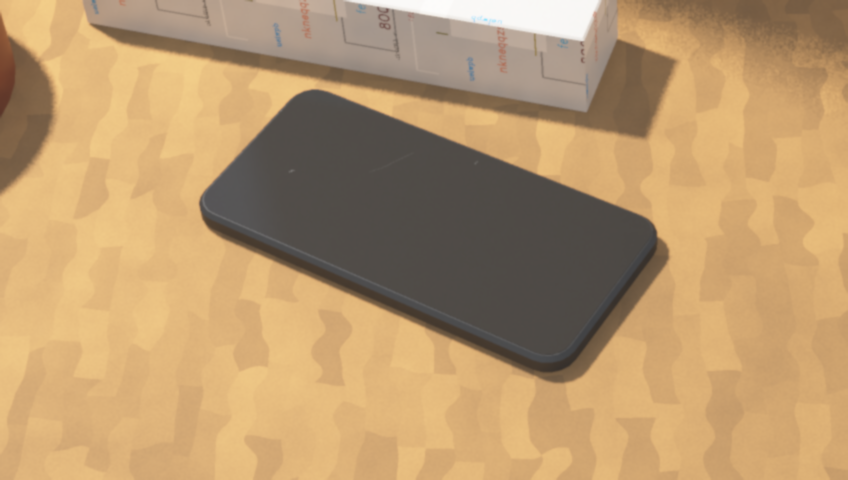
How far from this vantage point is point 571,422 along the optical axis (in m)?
0.700

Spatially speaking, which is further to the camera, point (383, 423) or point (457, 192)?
point (457, 192)

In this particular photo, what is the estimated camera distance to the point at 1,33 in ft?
2.674

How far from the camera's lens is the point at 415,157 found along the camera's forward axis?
775 mm

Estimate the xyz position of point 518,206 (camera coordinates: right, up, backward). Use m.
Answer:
(0.032, 0.011, -0.755)

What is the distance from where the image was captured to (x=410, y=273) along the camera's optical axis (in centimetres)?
73.8

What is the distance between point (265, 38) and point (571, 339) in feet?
0.613

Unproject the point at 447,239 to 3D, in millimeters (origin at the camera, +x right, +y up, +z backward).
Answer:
(8, 0, -747)

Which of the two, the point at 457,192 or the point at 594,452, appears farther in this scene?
the point at 457,192

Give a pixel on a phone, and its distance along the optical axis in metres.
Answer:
(432, 228), 0.751 metres

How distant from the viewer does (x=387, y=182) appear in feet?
2.519

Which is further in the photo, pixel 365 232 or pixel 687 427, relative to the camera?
pixel 365 232

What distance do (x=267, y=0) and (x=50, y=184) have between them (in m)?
0.104

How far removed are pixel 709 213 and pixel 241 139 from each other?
0.172 m

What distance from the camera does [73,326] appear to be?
0.745m

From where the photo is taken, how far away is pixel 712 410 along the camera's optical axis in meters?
0.699

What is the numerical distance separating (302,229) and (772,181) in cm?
16.4

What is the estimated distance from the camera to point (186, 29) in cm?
83.3
